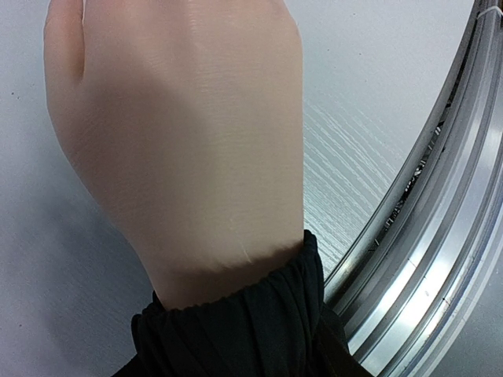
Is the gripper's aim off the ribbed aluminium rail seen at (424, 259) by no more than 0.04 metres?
no
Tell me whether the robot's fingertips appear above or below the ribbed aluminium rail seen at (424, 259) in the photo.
In the photo, the robot's fingertips are below the ribbed aluminium rail seen at (424, 259).
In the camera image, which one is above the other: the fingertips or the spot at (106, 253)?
In the camera image, the spot at (106, 253) is above the fingertips.
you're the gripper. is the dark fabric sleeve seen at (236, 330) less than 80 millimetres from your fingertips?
yes
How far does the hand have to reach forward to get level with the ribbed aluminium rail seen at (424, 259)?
About 0.028 metres, forward only.
